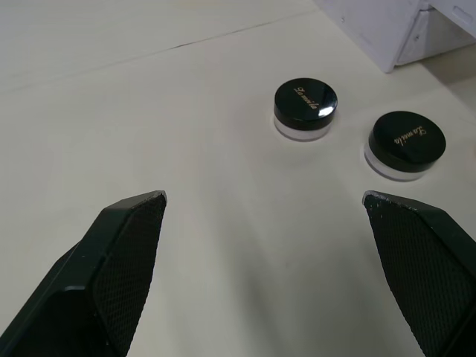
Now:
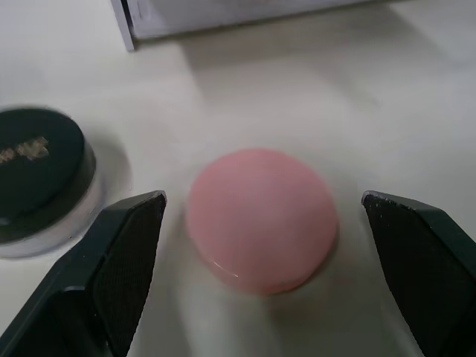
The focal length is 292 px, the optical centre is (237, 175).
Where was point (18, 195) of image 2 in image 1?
[426, 148]
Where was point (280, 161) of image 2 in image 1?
out of view
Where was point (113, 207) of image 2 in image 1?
on the gripper
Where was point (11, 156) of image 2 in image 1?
[415, 132]
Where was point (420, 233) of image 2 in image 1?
on the gripper
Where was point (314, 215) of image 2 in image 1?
out of view
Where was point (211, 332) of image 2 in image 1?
out of view
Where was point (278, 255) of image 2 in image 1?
out of view
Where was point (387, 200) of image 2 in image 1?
on the gripper
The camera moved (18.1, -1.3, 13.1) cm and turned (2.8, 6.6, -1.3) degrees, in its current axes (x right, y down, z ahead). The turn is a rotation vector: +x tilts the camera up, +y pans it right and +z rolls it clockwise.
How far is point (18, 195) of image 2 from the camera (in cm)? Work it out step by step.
In image 1: (426, 148)
Lens distortion: small
With the camera's turn undone = (426, 148) rotated by (-2.8, -6.6, 1.3) degrees = (381, 167)
Disparity in x = 381 - 18 = 363 px
Pixels from centre = 381 - 237 = 144 px
Depth = (focal length * move right - pixels from centre * move ahead) / disparity = (292 * 18.1 - 144 * 13.1) / 363 = (5285.2 - 1886.4) / 363 = 3398.8 / 363 = 9.4 cm
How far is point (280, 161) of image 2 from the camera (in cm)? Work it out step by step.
In image 1: out of view, so can't triangulate
Depth ≈ 11.7 cm
